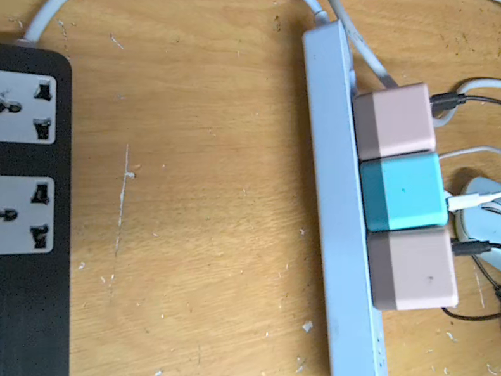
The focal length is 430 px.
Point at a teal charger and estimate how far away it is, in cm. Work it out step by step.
Location: (401, 191)
Edges: (362, 197), (443, 188)
Span in the image = sqrt((443 - 362)^2 + (197 - 188)^2) = 81 px
True span ≈ 4.4 cm
Distance = focal length * true span / span in the image = 430 * 4.4 / 81 = 23.4 cm
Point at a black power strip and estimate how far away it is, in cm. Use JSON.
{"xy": [6, 231], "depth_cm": 18.5}
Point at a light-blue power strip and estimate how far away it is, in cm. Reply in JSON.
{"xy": [346, 231], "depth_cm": 24.5}
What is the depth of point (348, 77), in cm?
27.4
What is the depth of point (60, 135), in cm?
20.5
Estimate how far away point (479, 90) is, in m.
0.391
